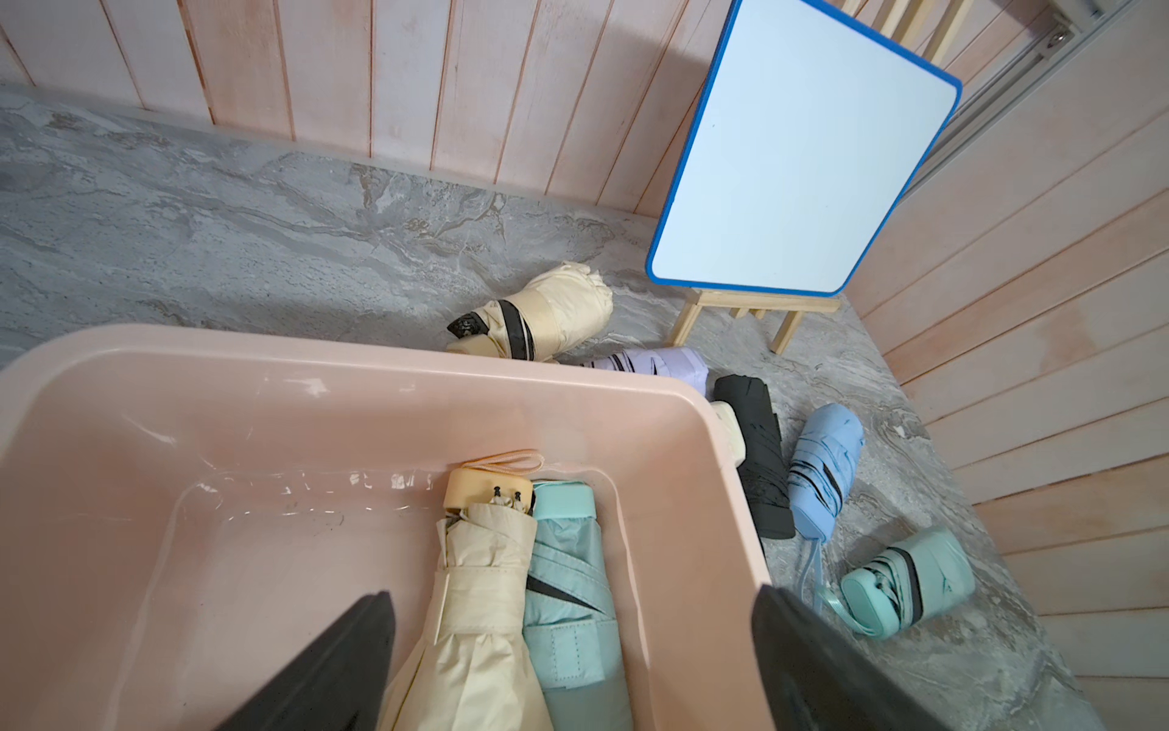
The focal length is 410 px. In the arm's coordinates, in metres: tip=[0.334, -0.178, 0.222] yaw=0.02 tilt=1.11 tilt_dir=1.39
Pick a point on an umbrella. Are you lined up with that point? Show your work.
Umbrella: at (464, 681)
Going straight down, the gripper lands at: (465, 641)
Error right in the image ≈ 0.002 m
Error up in the image ≈ -0.015 m
Image right, in the arm's axes = (cos(yaw), sin(yaw)) = (cos(0.02), sin(0.02)) = (1.000, 0.020)
Image up, in the arm's axes = (-sin(yaw), cos(yaw)) = (-0.020, 1.000)
Move = error right × image right + error up × image up = 0.002 × (1.000, 0.020) + (-0.015) × (-0.020, 1.000) = (0.002, -0.015) m
New position = tip + move = (0.334, -0.178) + (0.002, -0.015) = (0.336, -0.193) m
Length of the move = √(0.002² + (-0.015)²) = 0.015 m
Lined up (within 0.02 m)? 0.015 < 0.02, so yes
